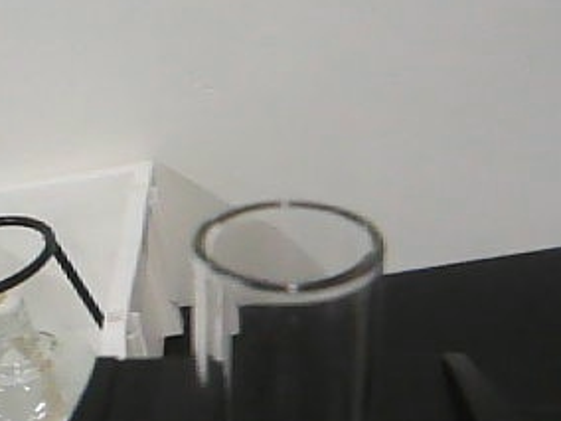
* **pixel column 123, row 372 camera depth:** 11.1 cm
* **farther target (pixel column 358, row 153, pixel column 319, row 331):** pixel column 358, row 153
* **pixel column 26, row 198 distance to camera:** 62.1 cm
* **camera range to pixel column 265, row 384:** 9.6 cm
